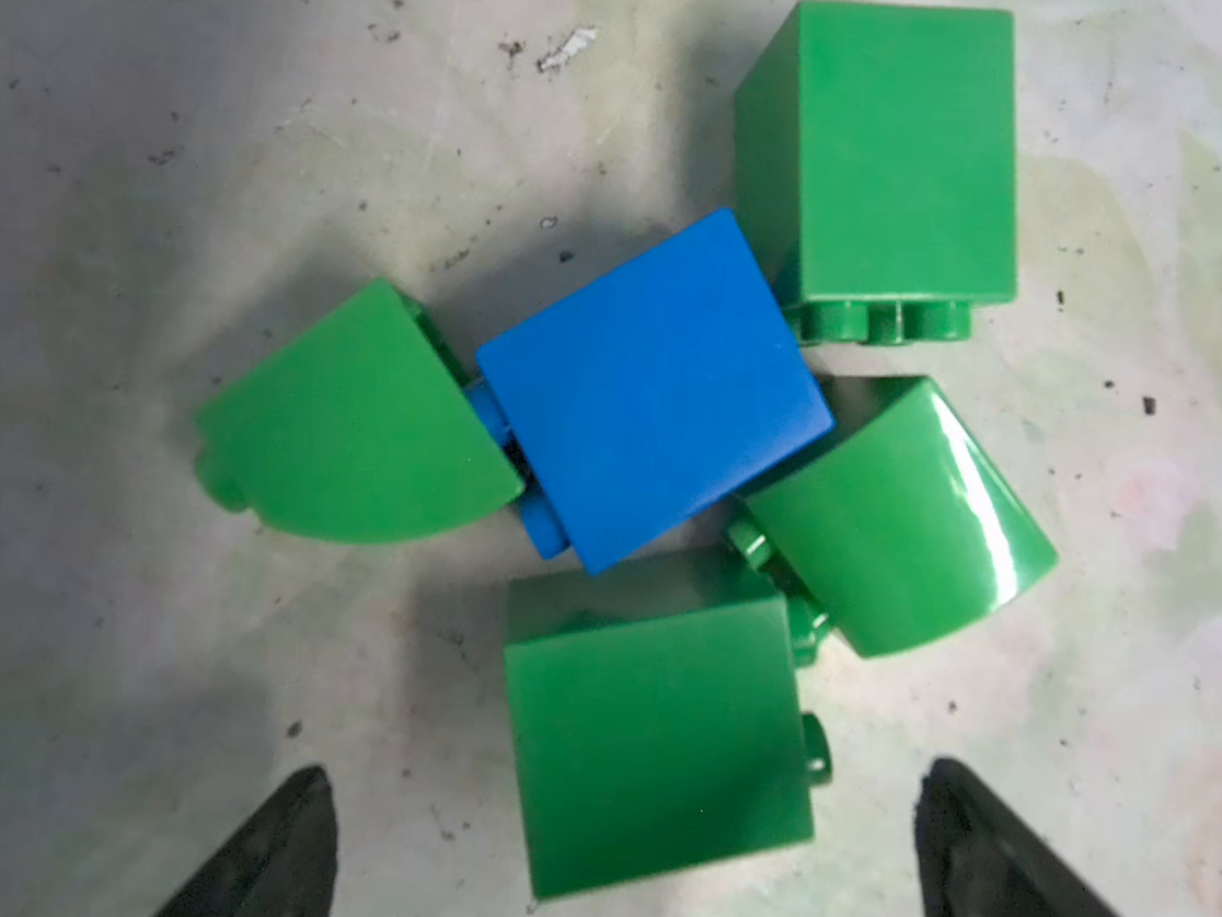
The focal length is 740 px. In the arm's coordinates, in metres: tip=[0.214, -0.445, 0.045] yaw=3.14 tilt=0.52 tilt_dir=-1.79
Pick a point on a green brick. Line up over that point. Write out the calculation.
Green brick: pixel (880, 92)
Where the gripper would land: (618, 791)
Error right in the picture ≈ 0.035 m
Error up in the picture ≈ 0.084 m
Picture right, in the arm's axes = (cos(yaw), sin(yaw)) = (cos(3.14), sin(3.14)) = (-1.000, 0.002)
Picture up, in the arm's axes = (-sin(yaw), cos(yaw)) = (-0.002, -1.000)
Move = error right × picture right + error up × picture up = 0.035 × (-1.000, 0.002) + 0.084 × (-0.002, -1.000) = (-0.035, -0.084) m
New position = tip + move = (0.214, -0.445) + (-0.035, -0.084) = (0.179, -0.529) m
Distance to move = √((-0.035)² + (-0.084)²) = 0.091 m
Lined up already (within 0.02 m)? 0.091 ≥ 0.02, so no
